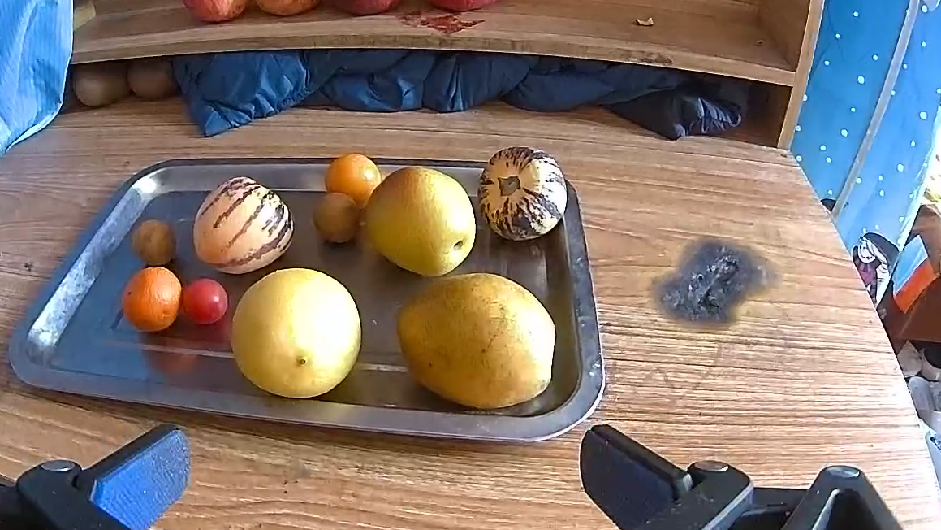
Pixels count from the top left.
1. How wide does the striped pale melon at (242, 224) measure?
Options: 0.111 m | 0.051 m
0.051 m
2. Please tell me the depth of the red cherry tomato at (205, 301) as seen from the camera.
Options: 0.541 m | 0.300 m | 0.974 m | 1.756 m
0.300 m
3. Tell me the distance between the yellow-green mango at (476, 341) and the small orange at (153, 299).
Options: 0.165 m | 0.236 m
0.165 m
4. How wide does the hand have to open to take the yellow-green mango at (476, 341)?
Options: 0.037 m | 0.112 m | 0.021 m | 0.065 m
0.065 m
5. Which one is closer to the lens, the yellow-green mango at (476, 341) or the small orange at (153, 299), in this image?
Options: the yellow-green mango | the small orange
the yellow-green mango
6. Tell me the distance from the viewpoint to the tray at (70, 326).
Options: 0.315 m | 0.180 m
0.315 m
